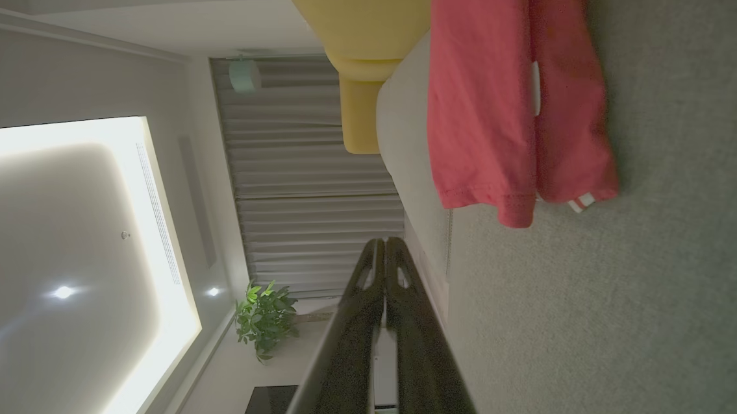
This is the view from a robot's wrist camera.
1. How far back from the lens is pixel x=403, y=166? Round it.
1.0 m
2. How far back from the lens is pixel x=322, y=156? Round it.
3.8 m
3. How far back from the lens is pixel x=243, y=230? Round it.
4.1 m
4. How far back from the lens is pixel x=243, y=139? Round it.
3.8 m
